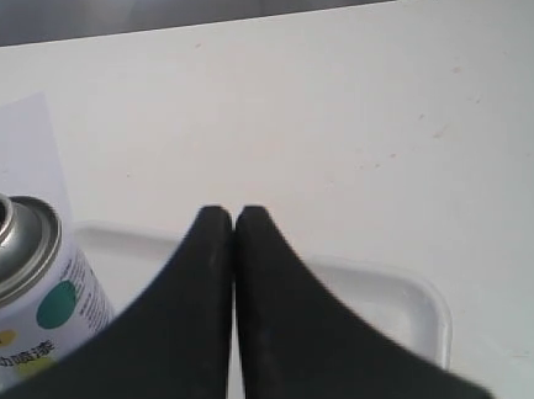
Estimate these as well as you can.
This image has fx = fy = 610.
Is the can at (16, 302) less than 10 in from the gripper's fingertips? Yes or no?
Yes
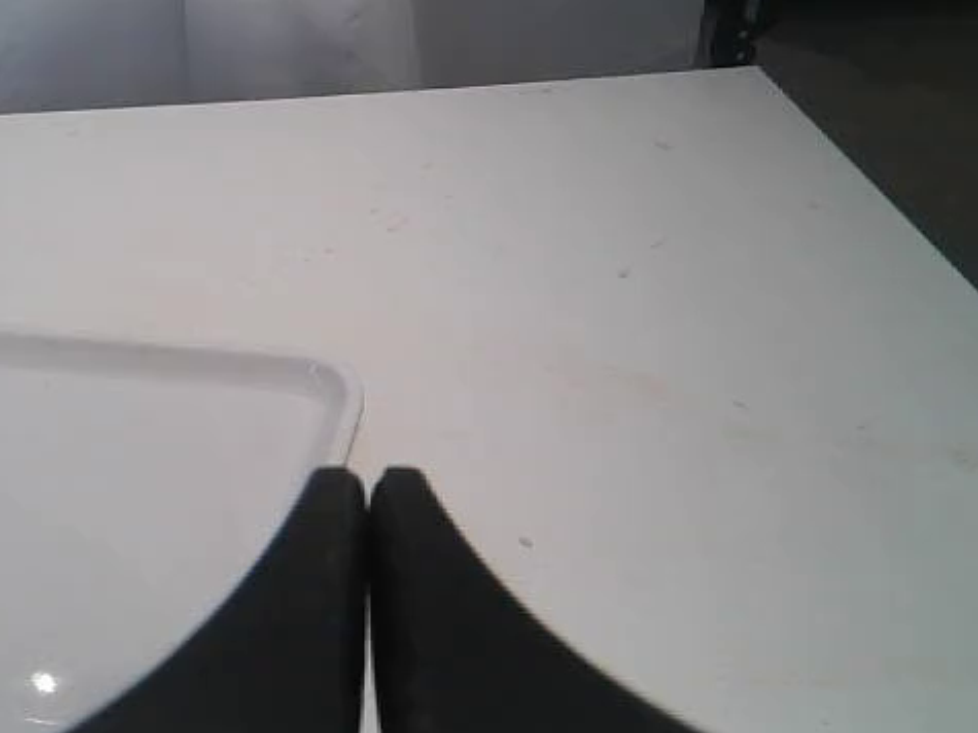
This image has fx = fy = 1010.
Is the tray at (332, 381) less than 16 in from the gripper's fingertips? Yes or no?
Yes
